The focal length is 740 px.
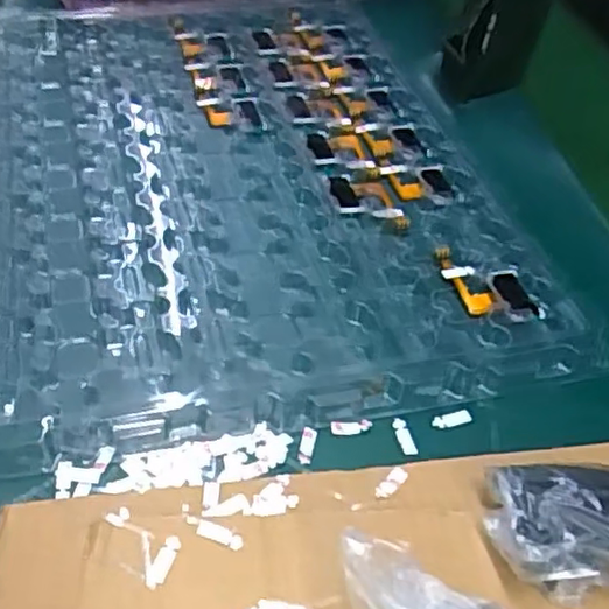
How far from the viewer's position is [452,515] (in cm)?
30.3

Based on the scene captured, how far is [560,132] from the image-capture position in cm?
50.5

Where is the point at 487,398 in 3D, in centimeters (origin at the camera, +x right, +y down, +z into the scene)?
(8.1, 4.1, 35.2)

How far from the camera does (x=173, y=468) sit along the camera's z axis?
30.4cm

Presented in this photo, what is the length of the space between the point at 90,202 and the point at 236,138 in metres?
0.107

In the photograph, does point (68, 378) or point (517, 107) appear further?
point (517, 107)

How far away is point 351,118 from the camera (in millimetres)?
491

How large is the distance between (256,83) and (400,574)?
354mm

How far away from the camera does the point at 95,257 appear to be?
0.371 metres

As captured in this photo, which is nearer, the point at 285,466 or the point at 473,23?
the point at 285,466

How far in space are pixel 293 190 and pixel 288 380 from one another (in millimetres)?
139

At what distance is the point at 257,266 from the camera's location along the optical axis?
1.272 ft

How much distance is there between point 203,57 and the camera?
1.693ft

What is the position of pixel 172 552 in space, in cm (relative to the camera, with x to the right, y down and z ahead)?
(-4.8, 8.9, 27.4)

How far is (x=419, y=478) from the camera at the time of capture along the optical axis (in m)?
0.315

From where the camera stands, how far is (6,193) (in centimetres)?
39.5

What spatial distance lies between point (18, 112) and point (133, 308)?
18.6 cm

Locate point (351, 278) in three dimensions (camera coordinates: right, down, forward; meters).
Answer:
(0.023, -0.014, 0.383)

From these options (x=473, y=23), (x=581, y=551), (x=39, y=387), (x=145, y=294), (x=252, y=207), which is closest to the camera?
(x=581, y=551)

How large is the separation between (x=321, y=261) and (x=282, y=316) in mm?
45

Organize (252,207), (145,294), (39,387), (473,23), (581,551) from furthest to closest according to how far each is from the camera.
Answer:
(473,23), (252,207), (145,294), (39,387), (581,551)

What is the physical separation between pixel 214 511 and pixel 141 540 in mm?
30

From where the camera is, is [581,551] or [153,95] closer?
[581,551]
